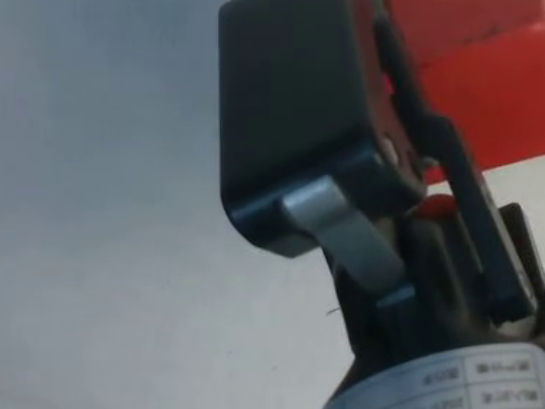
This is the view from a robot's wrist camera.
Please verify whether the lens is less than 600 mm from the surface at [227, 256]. Yep
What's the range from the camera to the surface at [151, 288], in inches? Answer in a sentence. From the viewpoint of this photo, the surface at [151, 288] is 15.8 in away.
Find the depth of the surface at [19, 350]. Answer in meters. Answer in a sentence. The surface at [19, 350] lies at roughly 0.452 m from the camera.
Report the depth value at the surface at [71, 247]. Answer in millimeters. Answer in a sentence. The distance from the camera to the surface at [71, 247] is 377 mm.
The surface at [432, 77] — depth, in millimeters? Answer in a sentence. In this image, the depth of the surface at [432, 77] is roughly 222 mm.
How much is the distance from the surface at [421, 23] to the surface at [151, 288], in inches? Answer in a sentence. Going straight from the surface at [421, 23] to the surface at [151, 288] covers 8.5 in.
